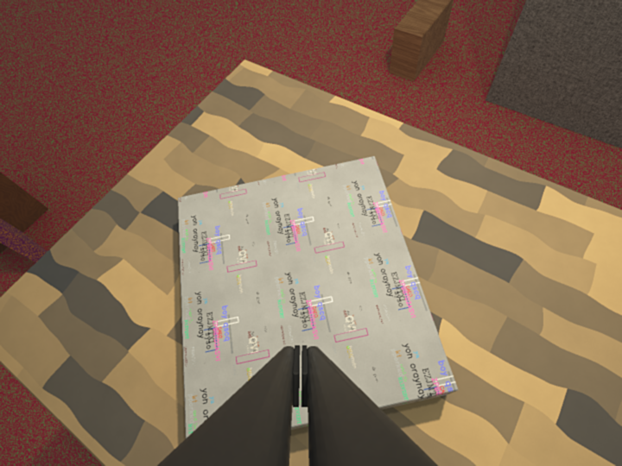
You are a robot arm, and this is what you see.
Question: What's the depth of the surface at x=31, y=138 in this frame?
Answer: 70.8 in.

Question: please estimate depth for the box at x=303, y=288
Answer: 14.6 in.

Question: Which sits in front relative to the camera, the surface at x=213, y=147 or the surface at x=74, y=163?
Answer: The surface at x=213, y=147.

